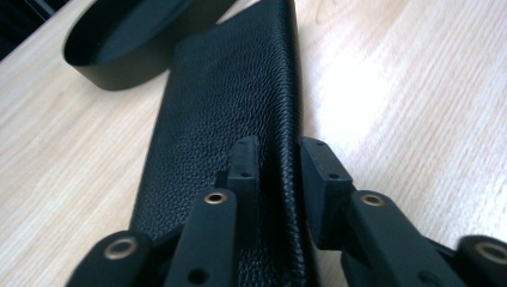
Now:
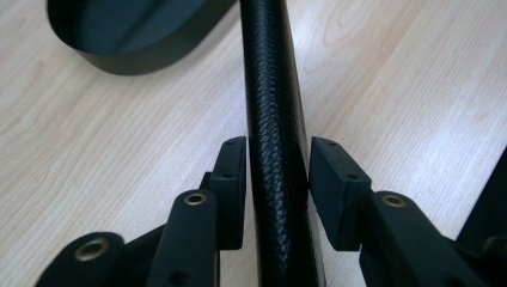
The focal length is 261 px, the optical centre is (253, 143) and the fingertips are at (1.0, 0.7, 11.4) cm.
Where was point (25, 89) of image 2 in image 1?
[42, 116]
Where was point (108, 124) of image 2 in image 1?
[96, 136]
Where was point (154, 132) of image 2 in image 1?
[135, 137]
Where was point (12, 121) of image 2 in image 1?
[24, 144]
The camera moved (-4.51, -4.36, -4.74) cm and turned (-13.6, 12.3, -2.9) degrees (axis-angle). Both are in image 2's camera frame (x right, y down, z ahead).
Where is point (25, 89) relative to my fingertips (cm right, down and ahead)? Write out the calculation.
Match in image 1: (42, 116)
Lens distortion: small
With the camera's turn undone = (42, 116) rotated by (13.6, -12.3, 2.9) degrees = (-90, 18)
Disparity in x = -90 - 25 = -115 px
Pixels from centre = -90 - 253 = -343 px
Depth = (focal length * move right - pixels from centre * move ahead) / disparity = (261 * (-4.51) - (-343) * (-4.74)) / (-115) = (-1177.11 - 1625.82) / (-115) = -2802.93 / (-115) = 24.4 cm
Right of the camera: about -21.6 cm
Down from the camera: about -5.2 cm
From the fingertips = (right, down, depth) - fingertips = (-21.6, -5.2, 24.4) - (1.0, 0.7, 11.4) = (-22.6, -5.9, 13.0) cm
Between the fingers? no
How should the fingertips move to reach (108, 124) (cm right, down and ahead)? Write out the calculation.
Match in image 1: (96, 136)
Lens distortion: small
With the camera's turn undone = (96, 136) rotated by (13.6, -12.3, 2.9) degrees = (-1, 53)
Disparity in x = -1 - 108 = -109 px
Pixels from centre = -1 - 253 = -254 px
Depth = (focal length * move right - pixels from centre * move ahead) / disparity = (261 * (-4.51) - (-254) * (-4.74)) / (-109) = (-1177.11 - 1203.96) / (-109) = -2381.07 / (-109) = 21.8 cm
Right of the camera: about -12.3 cm
Down from the camera: about -1.6 cm
From the fingertips = (right, down, depth) - fingertips = (-12.3, -1.6, 21.8) - (1.0, 0.7, 11.4) = (-13.3, -2.3, 10.4) cm
Between the fingers? no
